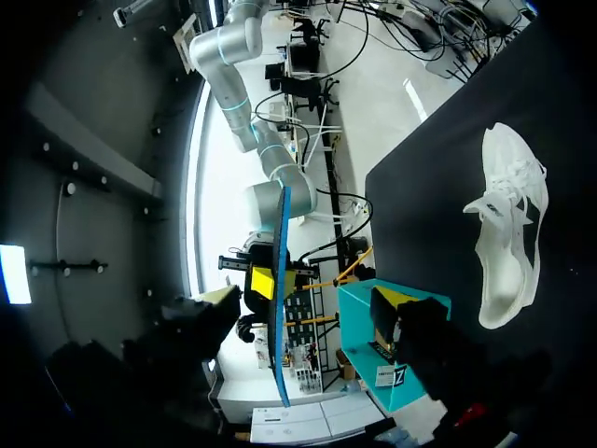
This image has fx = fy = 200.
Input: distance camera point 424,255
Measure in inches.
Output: 16.7
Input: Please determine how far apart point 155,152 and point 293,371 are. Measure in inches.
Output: 189.8
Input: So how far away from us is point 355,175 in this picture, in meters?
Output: 2.600
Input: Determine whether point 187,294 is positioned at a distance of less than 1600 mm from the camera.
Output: No
